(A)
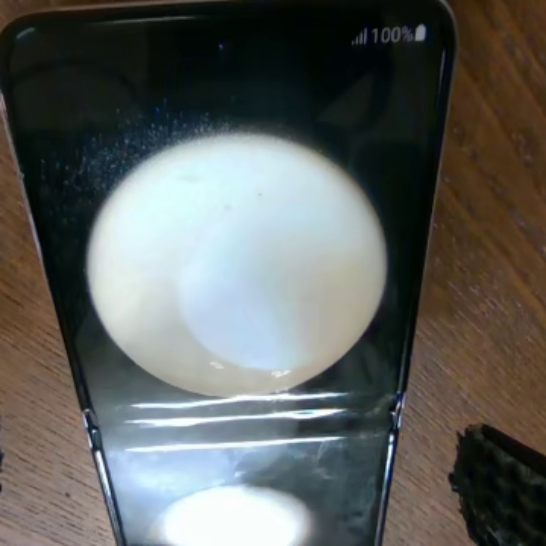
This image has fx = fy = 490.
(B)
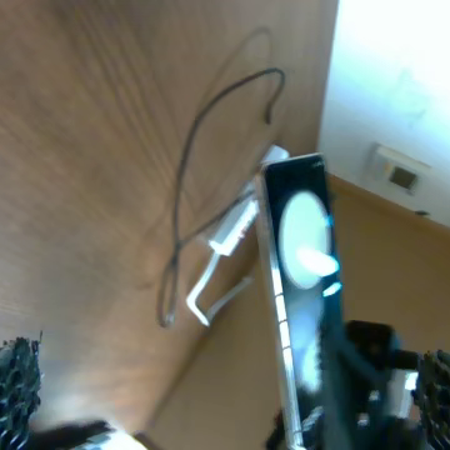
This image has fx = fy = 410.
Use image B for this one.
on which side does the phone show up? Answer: right
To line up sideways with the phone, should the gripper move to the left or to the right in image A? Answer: left
